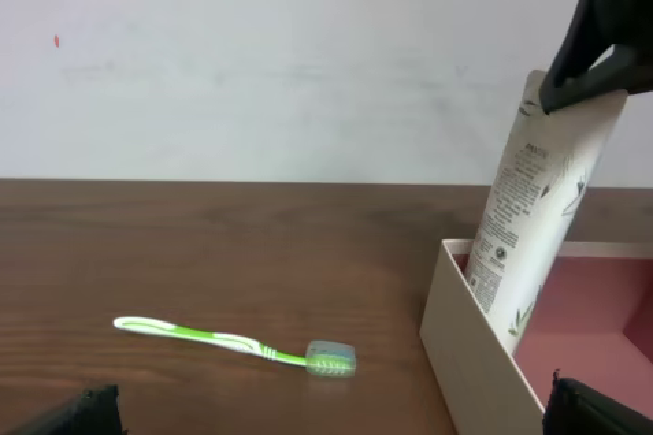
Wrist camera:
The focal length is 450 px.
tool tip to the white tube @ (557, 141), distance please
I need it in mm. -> About 207 millimeters
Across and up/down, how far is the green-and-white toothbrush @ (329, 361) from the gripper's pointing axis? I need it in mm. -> Right by 4 millimeters, down by 142 millimeters
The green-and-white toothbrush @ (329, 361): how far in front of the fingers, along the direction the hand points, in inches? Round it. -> About 7 inches
